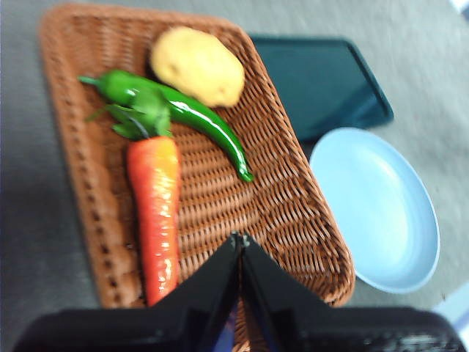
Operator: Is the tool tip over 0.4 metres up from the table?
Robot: No
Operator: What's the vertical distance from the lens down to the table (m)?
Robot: It's 0.28 metres up.
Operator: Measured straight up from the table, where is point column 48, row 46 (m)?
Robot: It's 0.06 metres up.
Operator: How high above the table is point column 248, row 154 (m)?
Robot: Its height is 0.02 metres.
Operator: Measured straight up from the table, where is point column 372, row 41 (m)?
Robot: It's 0.00 metres up.
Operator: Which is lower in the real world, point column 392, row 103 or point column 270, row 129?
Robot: Point column 392, row 103 is lower.
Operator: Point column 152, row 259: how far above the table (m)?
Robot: It's 0.04 metres up.
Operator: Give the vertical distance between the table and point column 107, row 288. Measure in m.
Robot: Its height is 0.06 metres.
